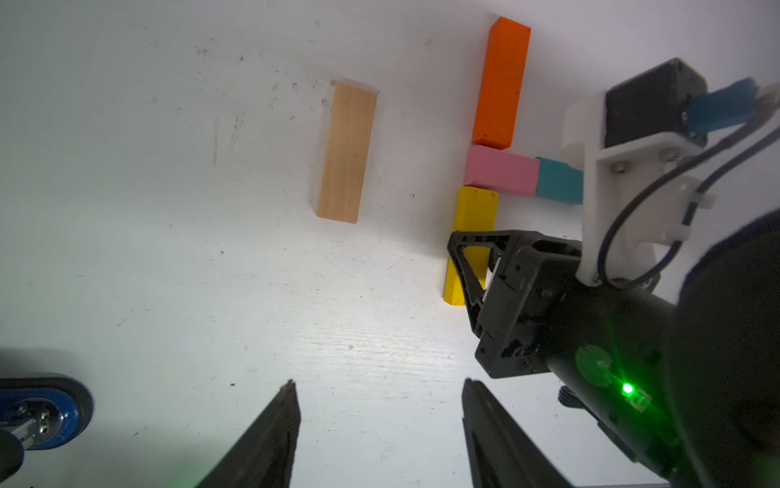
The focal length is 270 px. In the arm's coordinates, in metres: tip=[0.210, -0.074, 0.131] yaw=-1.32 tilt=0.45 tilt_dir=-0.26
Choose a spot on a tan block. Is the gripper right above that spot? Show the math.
Tan block: pixel (346, 151)
Where the gripper would land: (351, 296)
Error right in the image ~ -0.003 m
Error up in the image ~ 0.101 m
Image right, in the arm's axes = (cos(yaw), sin(yaw)) = (cos(-1.32), sin(-1.32)) = (0.248, -0.969)
Image up, in the arm's axes = (-sin(yaw), cos(yaw)) = (0.969, 0.248)
Move = error right * image right + error up * image up = -0.003 * (0.248, -0.969) + 0.101 * (0.969, 0.248) = (0.097, 0.028) m
New position = tip + move = (0.210, -0.074) + (0.097, 0.028) = (0.307, -0.046) m
Length of the move = sqrt(0.097**2 + 0.028**2) = 0.101 m
Lined up (within 0.02 m)? 0.101 >= 0.02, so no
